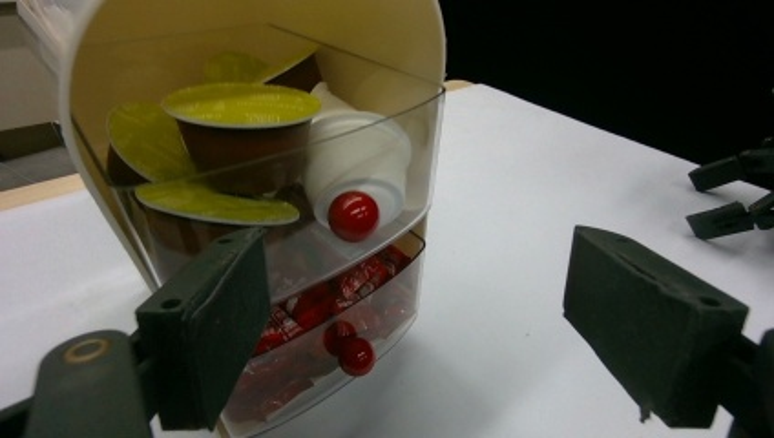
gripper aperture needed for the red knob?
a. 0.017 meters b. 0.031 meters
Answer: a.
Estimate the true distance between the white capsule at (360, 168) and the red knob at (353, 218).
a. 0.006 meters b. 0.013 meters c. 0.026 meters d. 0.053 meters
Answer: c.
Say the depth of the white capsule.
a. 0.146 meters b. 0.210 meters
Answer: a.
